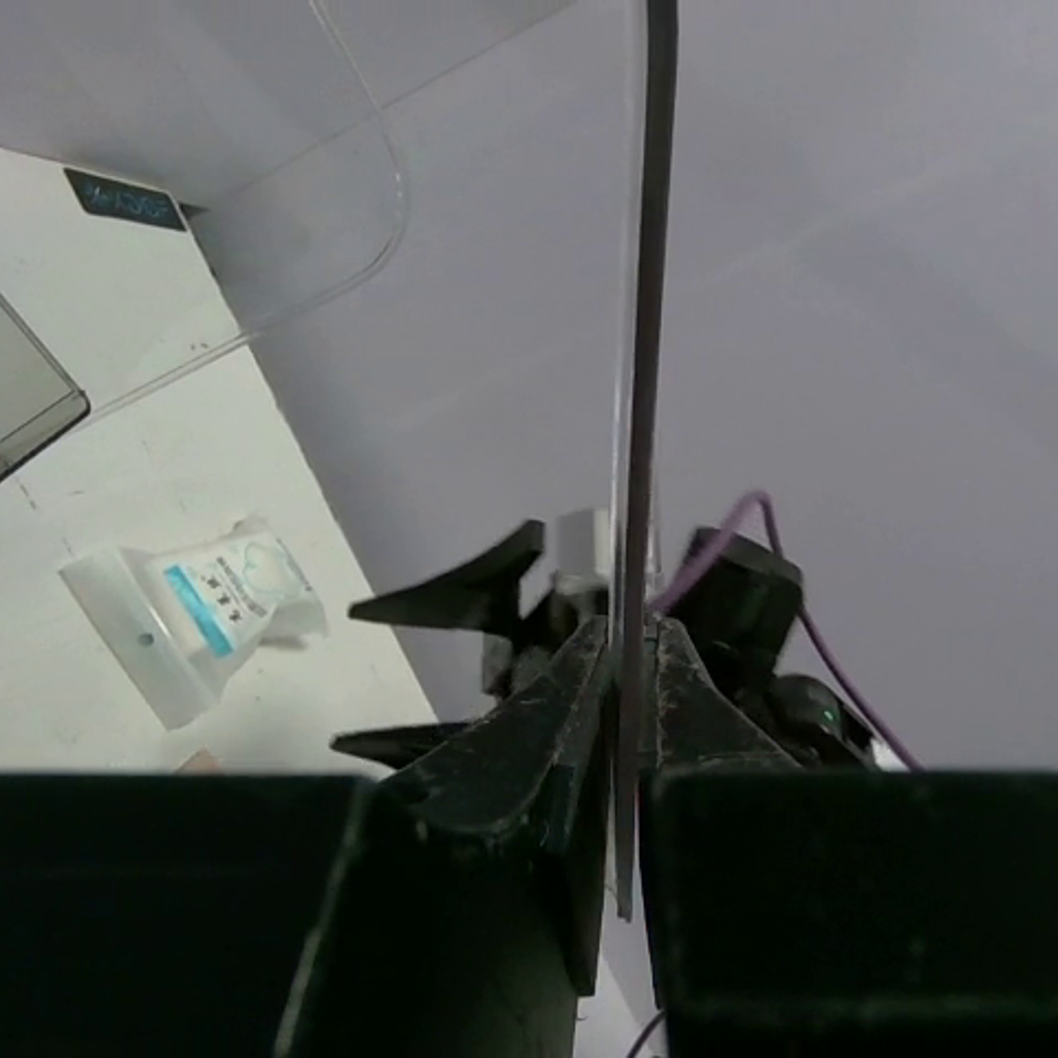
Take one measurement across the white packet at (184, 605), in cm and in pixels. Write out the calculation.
Real size ≈ 13.2 cm
Endpoints: (115, 653), (279, 541)
Size in the image = sqrt((279 - 115)^2 + (653 - 541)^2) = 199 px
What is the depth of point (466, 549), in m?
0.819
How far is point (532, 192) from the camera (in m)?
0.740
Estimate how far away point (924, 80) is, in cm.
67.5
